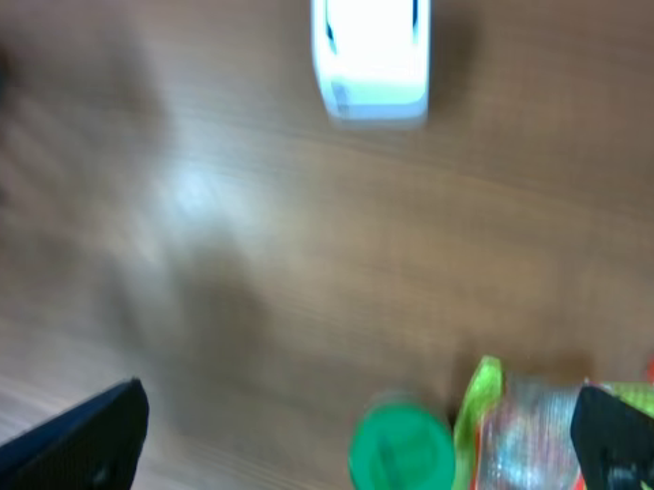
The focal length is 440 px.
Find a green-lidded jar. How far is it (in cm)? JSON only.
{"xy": [401, 453], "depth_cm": 26.5}
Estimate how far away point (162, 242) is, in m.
0.402
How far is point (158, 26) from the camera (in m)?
0.448
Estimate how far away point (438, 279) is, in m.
0.365
